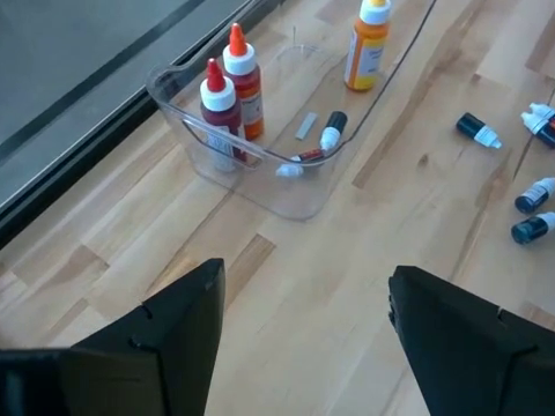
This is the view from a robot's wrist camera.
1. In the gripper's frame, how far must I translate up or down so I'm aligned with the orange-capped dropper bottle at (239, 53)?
7.3 cm up
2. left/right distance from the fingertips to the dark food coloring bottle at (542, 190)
24.1 cm to the right
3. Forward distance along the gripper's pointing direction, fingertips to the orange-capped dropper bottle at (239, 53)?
24.7 cm
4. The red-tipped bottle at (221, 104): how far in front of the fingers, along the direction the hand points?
22.0 cm
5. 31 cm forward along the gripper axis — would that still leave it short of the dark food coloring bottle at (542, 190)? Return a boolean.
false
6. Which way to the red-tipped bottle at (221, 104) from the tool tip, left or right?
left
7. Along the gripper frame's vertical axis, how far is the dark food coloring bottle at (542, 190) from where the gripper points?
4.6 cm down
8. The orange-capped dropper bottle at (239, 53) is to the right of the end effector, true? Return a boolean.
false
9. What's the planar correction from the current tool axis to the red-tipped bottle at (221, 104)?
5.6 cm to the left / 3.3 cm up
